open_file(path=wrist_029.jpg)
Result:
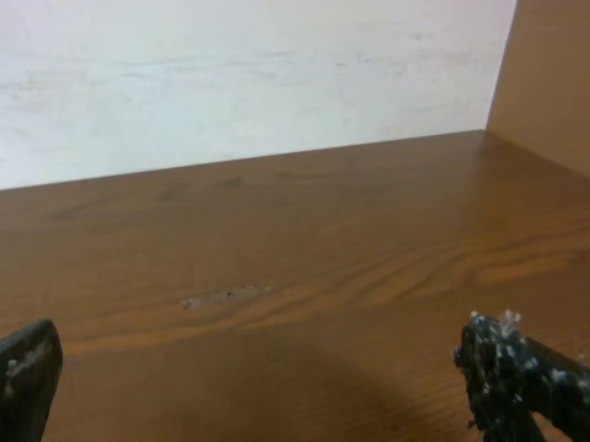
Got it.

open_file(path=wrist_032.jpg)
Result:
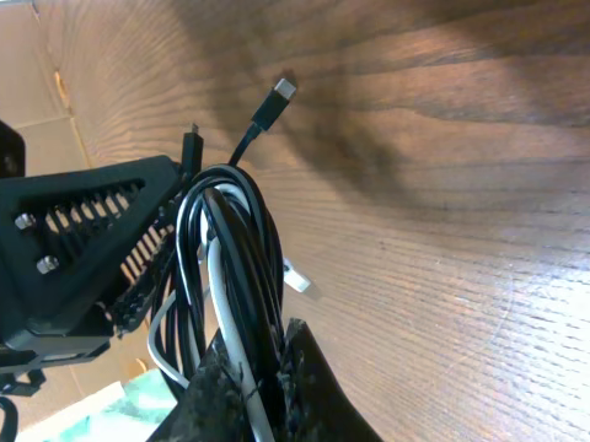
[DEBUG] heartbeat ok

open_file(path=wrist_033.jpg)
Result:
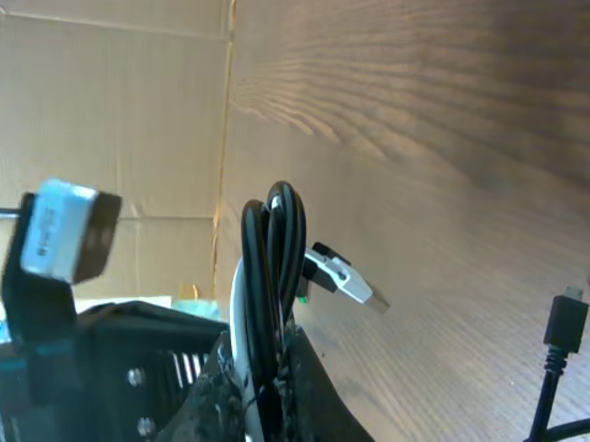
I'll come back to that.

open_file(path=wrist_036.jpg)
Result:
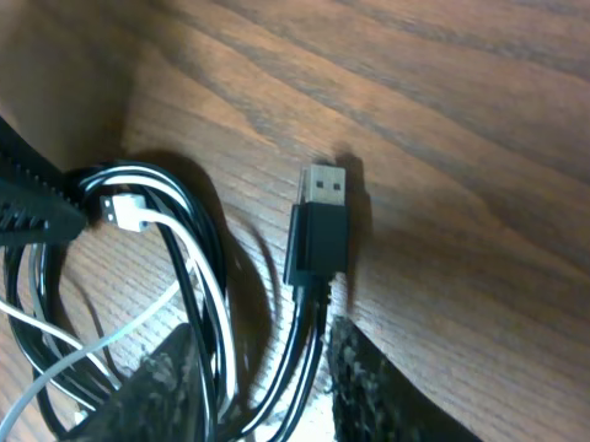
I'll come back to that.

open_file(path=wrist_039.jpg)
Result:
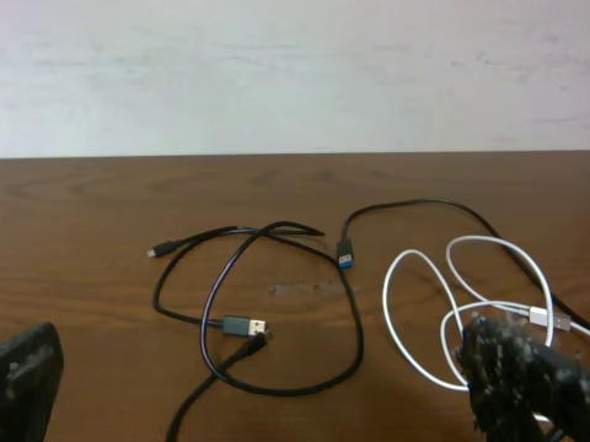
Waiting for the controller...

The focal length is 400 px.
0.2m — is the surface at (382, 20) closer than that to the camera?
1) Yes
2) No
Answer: 2) No
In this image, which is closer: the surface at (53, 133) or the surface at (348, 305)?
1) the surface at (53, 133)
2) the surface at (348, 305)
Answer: 2) the surface at (348, 305)
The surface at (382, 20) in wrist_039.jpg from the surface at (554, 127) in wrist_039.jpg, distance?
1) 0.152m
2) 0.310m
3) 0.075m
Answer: 2) 0.310m
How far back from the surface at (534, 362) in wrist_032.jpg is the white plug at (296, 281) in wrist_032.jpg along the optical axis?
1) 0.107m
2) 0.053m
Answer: 1) 0.107m
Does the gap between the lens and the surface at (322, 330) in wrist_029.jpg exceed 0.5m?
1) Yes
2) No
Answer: 2) No
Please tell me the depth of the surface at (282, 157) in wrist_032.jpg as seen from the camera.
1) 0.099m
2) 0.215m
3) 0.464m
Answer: 2) 0.215m
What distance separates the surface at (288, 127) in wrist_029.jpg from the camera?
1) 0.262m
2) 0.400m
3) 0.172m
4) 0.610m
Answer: 4) 0.610m
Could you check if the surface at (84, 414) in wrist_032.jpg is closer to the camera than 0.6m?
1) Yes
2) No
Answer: 2) No
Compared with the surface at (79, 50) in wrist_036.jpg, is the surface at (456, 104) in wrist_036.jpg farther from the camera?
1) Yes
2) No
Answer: 2) No
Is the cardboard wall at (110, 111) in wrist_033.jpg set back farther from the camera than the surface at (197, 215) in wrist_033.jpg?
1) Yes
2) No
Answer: 2) No
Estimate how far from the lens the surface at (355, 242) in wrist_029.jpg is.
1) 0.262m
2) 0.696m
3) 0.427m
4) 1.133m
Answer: 3) 0.427m
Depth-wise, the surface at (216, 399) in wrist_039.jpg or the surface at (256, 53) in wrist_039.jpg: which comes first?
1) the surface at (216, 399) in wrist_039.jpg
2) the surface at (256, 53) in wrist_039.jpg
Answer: 1) the surface at (216, 399) in wrist_039.jpg
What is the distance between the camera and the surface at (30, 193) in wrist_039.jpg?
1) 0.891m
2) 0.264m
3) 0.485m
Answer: 3) 0.485m
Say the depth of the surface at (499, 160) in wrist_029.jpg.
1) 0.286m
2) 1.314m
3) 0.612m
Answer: 3) 0.612m
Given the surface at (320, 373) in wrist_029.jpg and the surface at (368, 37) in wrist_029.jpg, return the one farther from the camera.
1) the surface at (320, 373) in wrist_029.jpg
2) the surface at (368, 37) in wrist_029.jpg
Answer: 2) the surface at (368, 37) in wrist_029.jpg
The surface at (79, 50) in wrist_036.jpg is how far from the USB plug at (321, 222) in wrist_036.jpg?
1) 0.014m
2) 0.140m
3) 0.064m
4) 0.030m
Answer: 2) 0.140m
